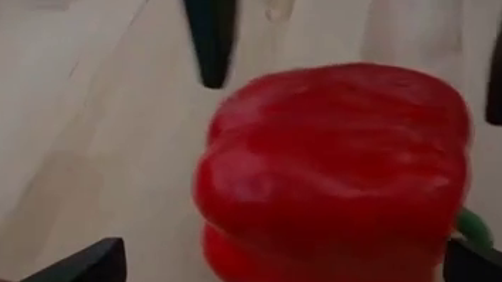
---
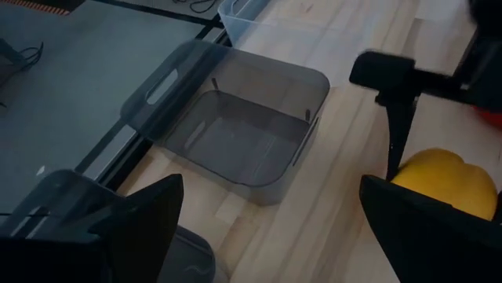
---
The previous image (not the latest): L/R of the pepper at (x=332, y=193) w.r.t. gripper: right
